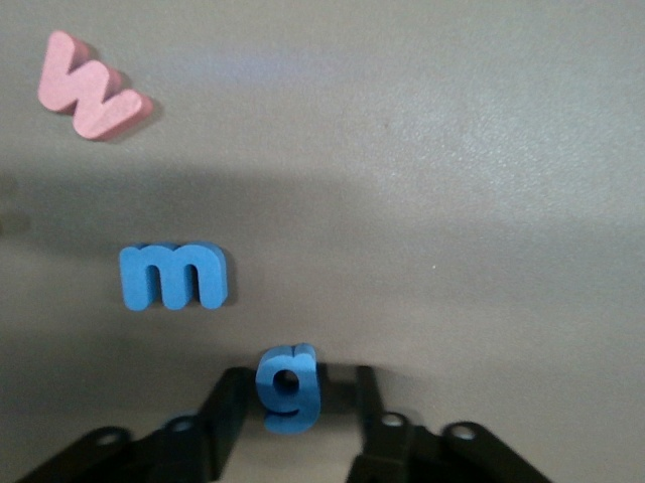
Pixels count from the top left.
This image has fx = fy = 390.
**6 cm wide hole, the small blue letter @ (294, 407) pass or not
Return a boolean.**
True

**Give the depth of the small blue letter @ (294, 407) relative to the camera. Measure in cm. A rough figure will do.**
15 cm

